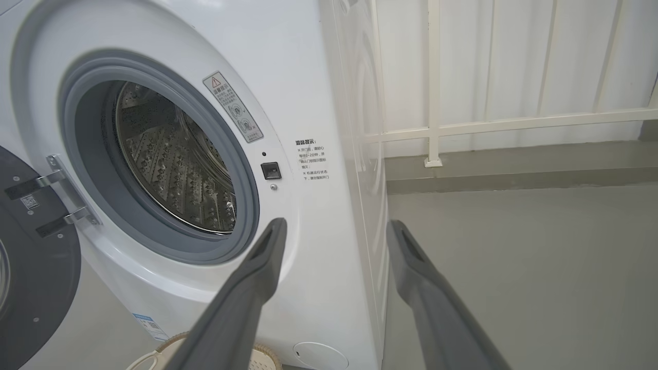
[request] In this picture, how far from the camera is point column 213, row 278?
(1) 77.5 cm (2) 26.3 cm (3) 15.3 cm (4) 45.2 cm
[reply] 4
[request] What's the distance to the white railing at pixel column 489, row 124 from the camera position?
(1) 55.1 cm (2) 155.0 cm (3) 92.4 cm (4) 259.8 cm
[reply] 3
[request] need distance the white railing at pixel column 489, row 124 to point column 433, row 232
(1) 77.9 cm (2) 46.1 cm
[reply] 2
[request] what is distance of point column 275, row 72 to the camera
(1) 22.9 cm (2) 6.9 cm (3) 41.7 cm (4) 12.5 cm
[reply] 1
[request] Is point column 97, row 104 or is point column 474, row 217 the farther one from the camera?
(1) point column 97, row 104 (2) point column 474, row 217
[reply] 2
[request] From this vantage point, how far off is point column 334, row 345?
(1) 23.2 cm (2) 42.7 cm (3) 12.7 cm (4) 78.3 cm
[reply] 2
[request] From the camera, how far is point column 433, row 232?
(1) 83.9 cm (2) 124.2 cm (3) 183.8 cm
[reply] 1
[request] From where this photo was taken, how far away is point column 103, row 336?
(1) 68.2 cm (2) 31.1 cm (3) 6.5 cm (4) 14.2 cm
[reply] 1
